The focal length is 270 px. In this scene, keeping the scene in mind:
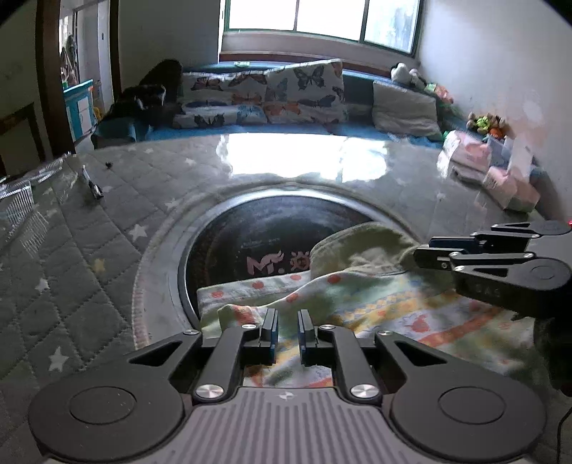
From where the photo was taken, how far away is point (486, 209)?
0.381 m

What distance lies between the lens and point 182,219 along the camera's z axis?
0.929 ft

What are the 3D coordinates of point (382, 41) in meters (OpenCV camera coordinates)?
(1.041, -2.328, 2.101)

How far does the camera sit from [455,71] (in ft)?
5.647

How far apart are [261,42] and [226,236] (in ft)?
8.486

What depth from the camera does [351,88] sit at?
170.6 centimetres

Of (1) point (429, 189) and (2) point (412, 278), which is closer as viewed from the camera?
(2) point (412, 278)

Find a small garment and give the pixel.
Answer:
(393, 307)

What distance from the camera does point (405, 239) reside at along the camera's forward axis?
260 mm

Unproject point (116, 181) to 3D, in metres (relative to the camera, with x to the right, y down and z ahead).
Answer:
(-0.265, -0.108, 0.336)

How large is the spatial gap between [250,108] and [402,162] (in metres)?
1.386

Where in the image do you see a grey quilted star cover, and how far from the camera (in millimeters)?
[89,268], 216 millimeters

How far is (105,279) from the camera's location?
210 mm

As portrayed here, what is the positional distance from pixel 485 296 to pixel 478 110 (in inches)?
96.90

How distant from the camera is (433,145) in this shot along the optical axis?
1.564 meters

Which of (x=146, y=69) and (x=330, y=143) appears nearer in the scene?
(x=330, y=143)

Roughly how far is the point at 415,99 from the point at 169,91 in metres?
1.842

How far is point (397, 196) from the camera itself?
0.361m

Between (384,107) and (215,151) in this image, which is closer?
(215,151)

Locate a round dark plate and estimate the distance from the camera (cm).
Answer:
[232,236], 27.2 cm
